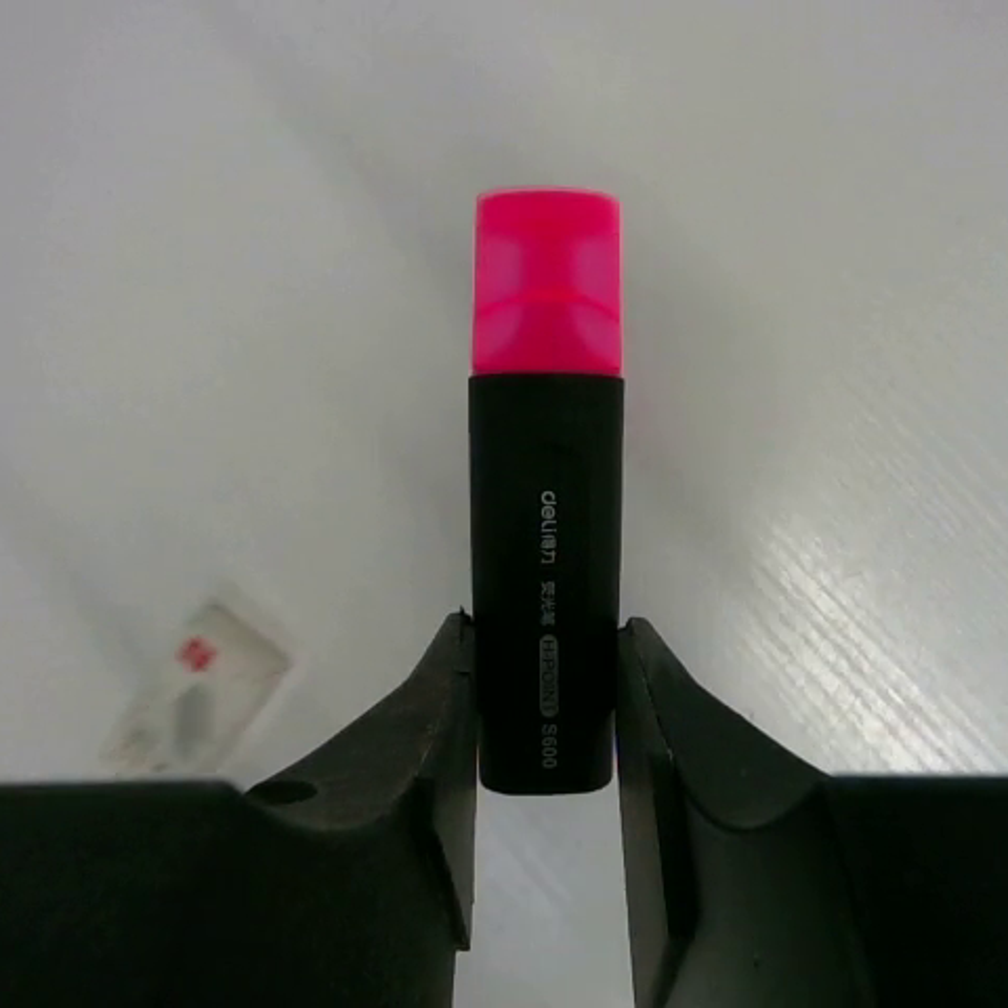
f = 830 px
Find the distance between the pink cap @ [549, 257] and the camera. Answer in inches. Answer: 5.5 inches
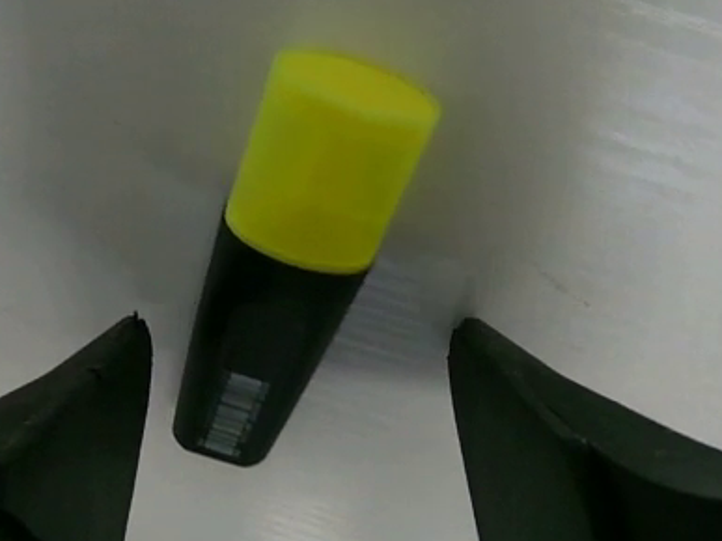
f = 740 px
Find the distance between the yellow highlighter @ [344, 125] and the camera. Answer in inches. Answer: 4.3 inches
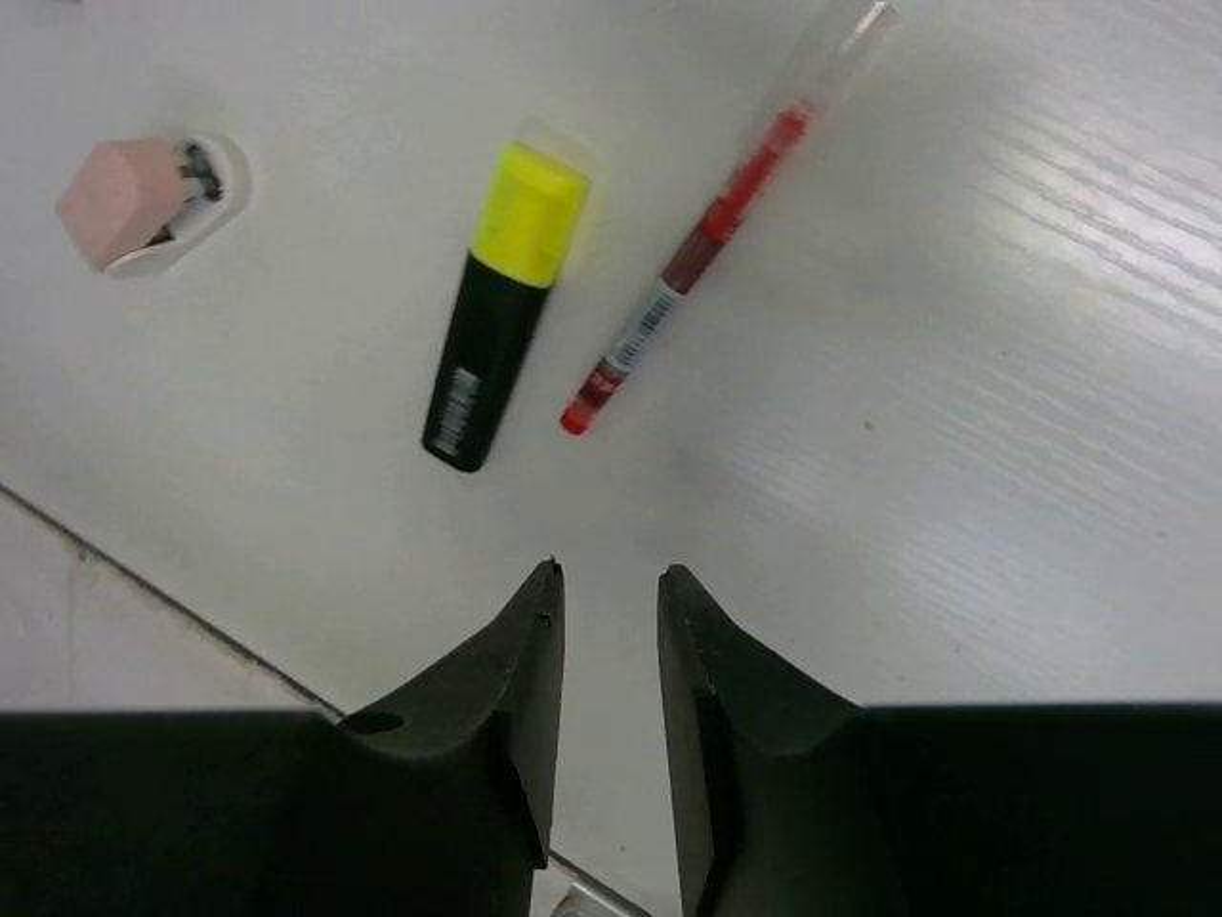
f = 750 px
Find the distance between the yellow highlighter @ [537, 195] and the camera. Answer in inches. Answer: 8.2 inches
